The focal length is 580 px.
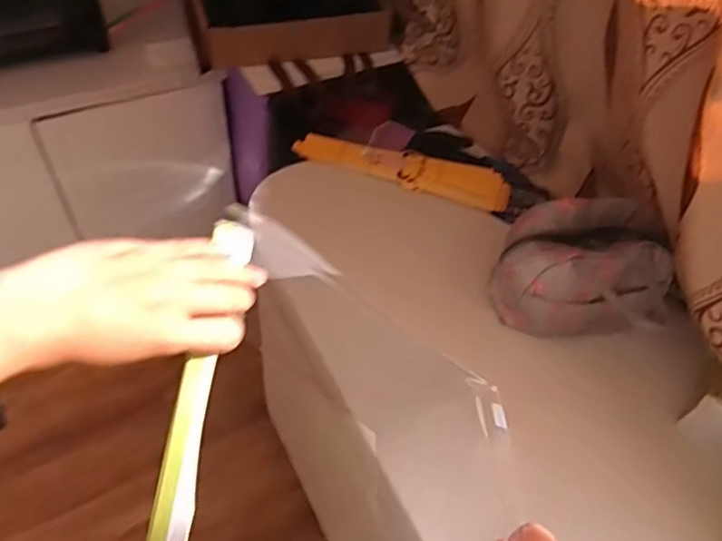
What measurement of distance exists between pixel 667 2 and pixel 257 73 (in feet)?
2.49

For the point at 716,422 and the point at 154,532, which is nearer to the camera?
the point at 154,532

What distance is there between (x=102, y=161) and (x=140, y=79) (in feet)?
0.65

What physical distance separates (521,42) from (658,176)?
0.34 m

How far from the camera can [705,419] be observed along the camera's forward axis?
734mm

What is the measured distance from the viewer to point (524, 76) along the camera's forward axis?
39.40 inches

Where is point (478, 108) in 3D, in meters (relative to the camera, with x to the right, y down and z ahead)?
(0.229, -0.315, 1.134)

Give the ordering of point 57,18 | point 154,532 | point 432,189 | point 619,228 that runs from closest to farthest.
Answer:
point 154,532 → point 619,228 → point 432,189 → point 57,18

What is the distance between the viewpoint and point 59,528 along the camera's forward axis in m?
1.24

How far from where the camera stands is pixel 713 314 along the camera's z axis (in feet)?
2.26

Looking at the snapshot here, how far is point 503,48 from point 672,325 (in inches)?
20.83

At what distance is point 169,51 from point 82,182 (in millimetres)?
339

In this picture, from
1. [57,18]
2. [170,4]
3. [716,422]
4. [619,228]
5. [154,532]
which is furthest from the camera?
[170,4]

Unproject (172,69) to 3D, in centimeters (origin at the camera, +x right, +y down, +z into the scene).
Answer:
(-38.6, -41.2, 119.4)

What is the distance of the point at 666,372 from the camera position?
784 mm

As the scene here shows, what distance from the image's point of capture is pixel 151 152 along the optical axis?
1.29m

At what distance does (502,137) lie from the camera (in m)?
1.10

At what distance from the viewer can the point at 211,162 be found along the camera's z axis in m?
1.37

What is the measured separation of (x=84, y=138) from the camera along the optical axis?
1201 mm

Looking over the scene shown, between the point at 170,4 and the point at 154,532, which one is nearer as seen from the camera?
the point at 154,532

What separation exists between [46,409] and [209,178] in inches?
25.65

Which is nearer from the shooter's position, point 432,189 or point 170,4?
point 432,189

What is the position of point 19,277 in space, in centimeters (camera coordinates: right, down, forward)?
(-16.8, 0.3, 28.7)
